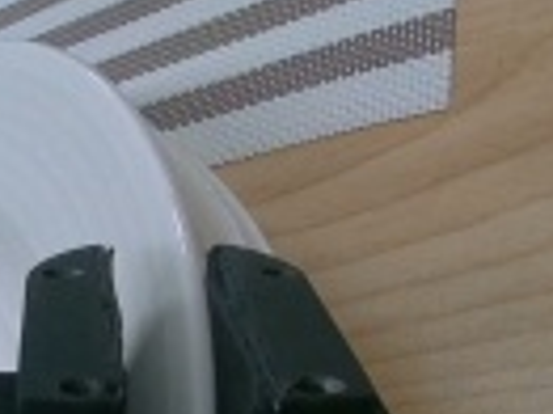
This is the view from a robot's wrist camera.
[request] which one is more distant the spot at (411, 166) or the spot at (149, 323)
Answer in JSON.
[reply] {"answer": "spot at (411, 166)"}
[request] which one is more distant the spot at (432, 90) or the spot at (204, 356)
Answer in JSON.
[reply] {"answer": "spot at (432, 90)"}
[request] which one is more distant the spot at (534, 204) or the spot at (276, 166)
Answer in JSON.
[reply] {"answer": "spot at (276, 166)"}
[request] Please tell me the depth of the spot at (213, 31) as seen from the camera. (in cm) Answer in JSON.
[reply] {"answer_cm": 24.1}
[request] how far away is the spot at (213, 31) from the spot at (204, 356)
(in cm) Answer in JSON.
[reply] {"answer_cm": 16.0}
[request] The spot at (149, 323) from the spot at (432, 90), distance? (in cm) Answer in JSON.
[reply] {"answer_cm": 10.7}
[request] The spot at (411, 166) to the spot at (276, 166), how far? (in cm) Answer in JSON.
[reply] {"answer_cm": 3.1}
